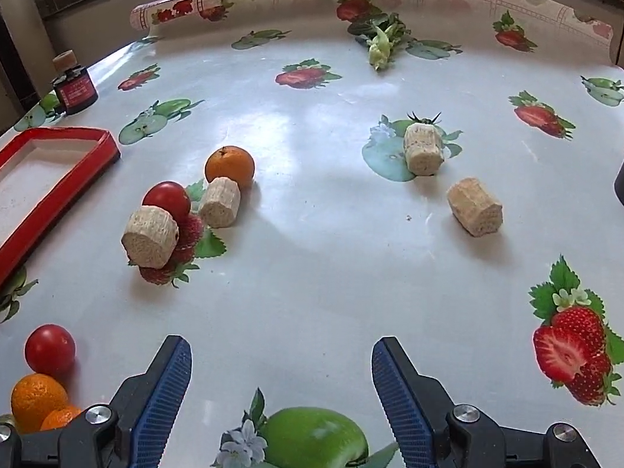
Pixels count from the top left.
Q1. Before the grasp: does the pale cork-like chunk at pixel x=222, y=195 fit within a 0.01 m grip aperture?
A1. no

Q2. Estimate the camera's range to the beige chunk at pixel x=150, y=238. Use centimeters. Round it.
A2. 21 cm

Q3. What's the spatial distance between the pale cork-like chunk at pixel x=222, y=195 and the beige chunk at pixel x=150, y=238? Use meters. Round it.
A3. 0.05 m

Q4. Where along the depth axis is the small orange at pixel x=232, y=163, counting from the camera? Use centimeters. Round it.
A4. 25 cm

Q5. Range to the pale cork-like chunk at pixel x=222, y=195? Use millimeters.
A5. 232 mm

